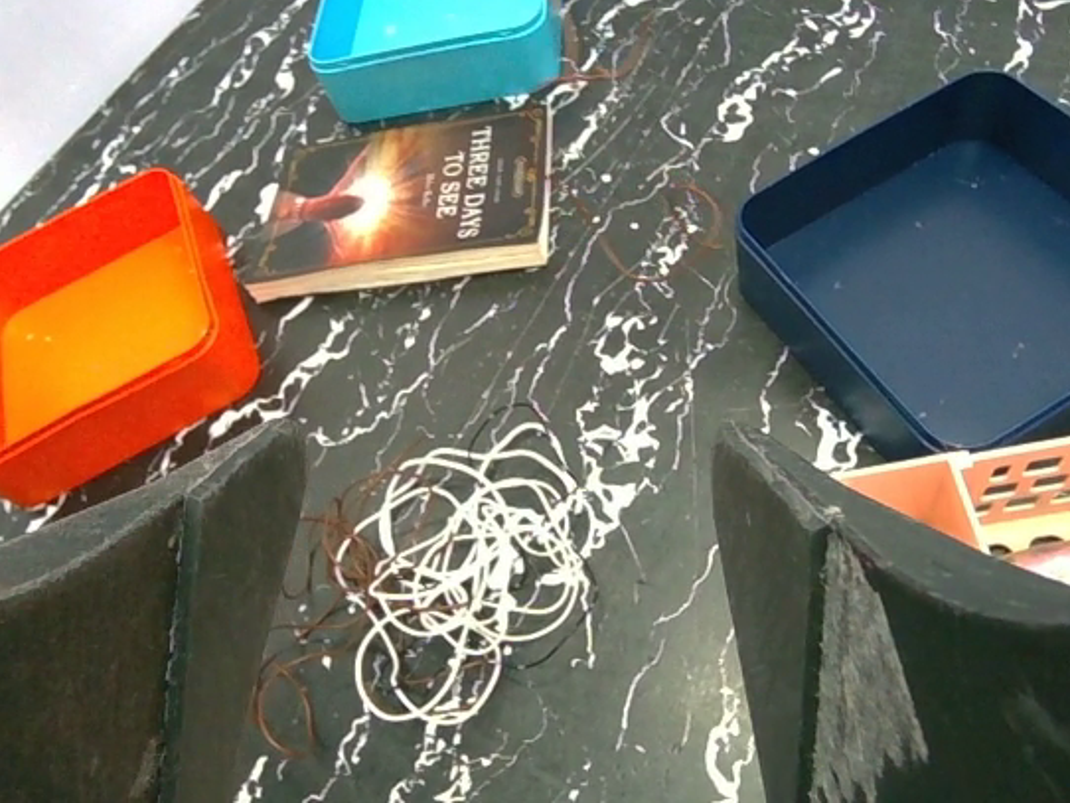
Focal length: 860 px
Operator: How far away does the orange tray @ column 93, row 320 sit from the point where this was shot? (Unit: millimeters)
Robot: ~626 mm
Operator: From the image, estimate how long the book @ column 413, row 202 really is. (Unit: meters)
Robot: ~0.211 m
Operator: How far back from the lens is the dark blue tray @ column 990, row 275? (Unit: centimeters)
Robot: ~47.4 cm
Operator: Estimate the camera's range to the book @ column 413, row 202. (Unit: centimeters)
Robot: ~59.8 cm
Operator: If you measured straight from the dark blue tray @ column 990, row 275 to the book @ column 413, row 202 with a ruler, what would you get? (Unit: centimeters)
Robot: ~36.6 cm
